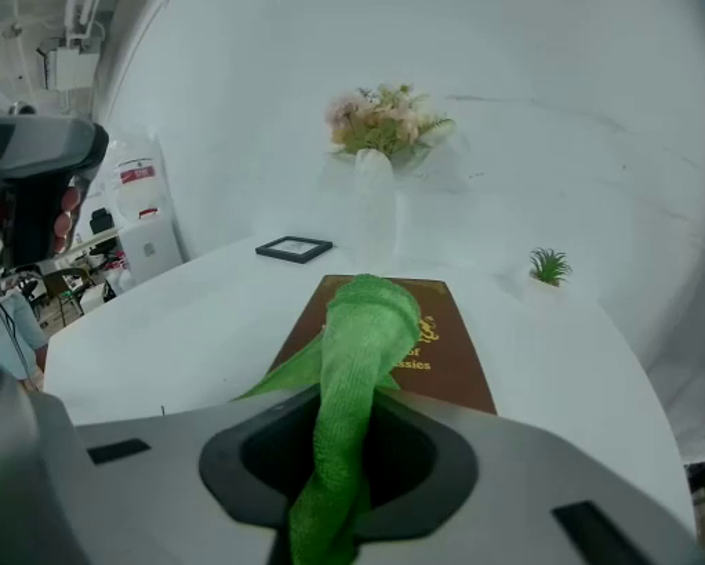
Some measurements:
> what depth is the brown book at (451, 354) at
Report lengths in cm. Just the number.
15.0
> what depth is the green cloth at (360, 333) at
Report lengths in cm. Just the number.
8.9
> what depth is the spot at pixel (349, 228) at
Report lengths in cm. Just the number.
47.0
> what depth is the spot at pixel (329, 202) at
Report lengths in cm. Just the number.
46.6
